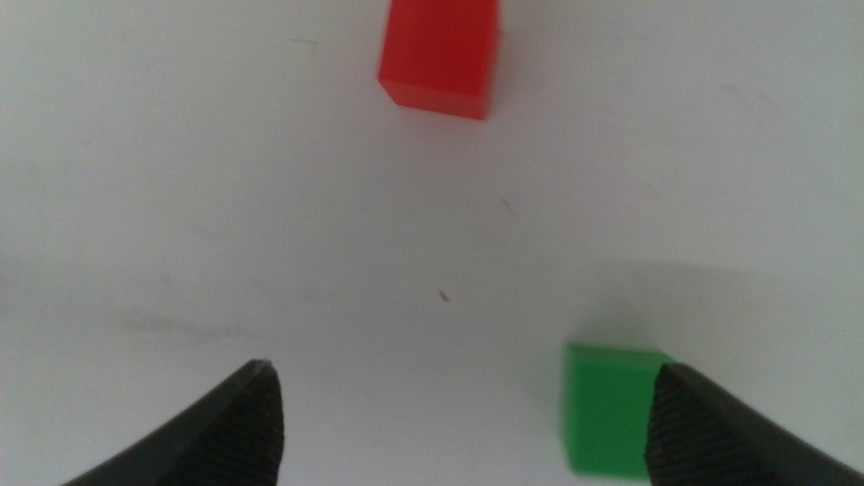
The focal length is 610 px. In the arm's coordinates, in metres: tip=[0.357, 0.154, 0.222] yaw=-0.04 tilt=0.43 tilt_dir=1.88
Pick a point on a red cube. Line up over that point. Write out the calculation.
Red cube: pixel (436, 69)
Going straight down, the gripper lands at: (507, 321)
Gap right in the image ≈ -0.029 m
Gap up in the image ≈ 0.114 m
Image right, in the arm's axes = (cos(yaw), sin(yaw)) = (cos(-0.04), sin(-0.04)) = (0.999, -0.040)
Image up, in the arm's axes = (-sin(yaw), cos(yaw)) = (0.040, 0.999)
Move = gap right * image right + gap up * image up = -0.029 * (0.999, -0.040) + 0.114 * (0.040, 0.999) = (-0.024, 0.115) m
Target = tip + move = (0.357, 0.154) + (-0.024, 0.115) = (0.333, 0.269) m
Distance to move = sqrt((-0.024)^2 + 0.115^2) = 0.117 m
Lined up before the move (within 0.02 m)? 0.117 >= 0.02, so no
